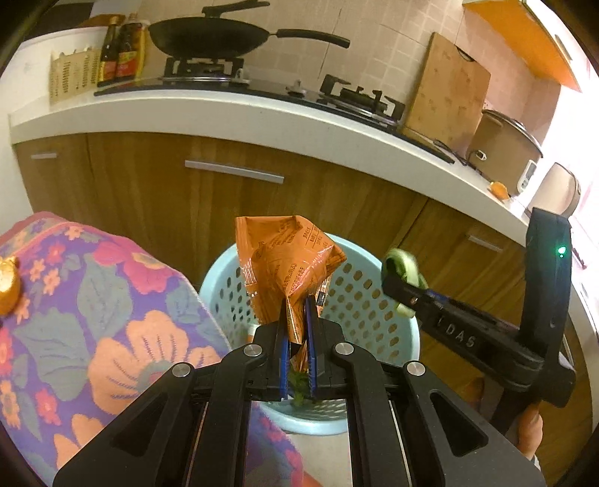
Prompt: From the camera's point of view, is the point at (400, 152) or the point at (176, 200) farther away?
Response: The point at (176, 200) is deeper.

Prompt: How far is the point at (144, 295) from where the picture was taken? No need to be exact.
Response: Roughly 15 centimeters from the viewpoint.

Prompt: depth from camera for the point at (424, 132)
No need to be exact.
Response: It's 69 centimeters away.

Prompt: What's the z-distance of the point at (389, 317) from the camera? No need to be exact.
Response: Estimated at 31 centimeters.

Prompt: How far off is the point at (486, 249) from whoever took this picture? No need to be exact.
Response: I'd estimate 40 centimeters.

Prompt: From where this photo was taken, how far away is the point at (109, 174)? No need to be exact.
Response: 29 centimeters from the camera.

